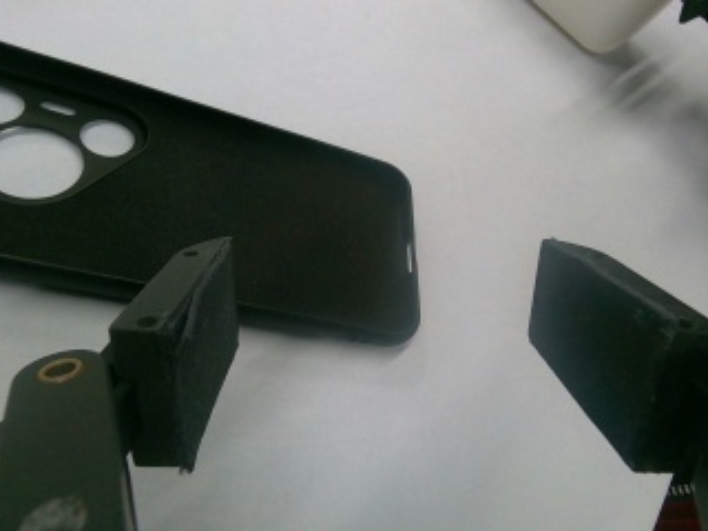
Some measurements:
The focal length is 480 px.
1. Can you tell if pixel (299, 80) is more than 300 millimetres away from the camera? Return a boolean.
False
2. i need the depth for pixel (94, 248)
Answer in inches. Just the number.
5.6
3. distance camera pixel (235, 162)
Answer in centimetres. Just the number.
17.9
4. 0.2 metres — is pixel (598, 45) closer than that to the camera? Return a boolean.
False
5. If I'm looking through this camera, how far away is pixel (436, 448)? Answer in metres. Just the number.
0.158
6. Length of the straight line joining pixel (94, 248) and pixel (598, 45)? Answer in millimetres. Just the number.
351
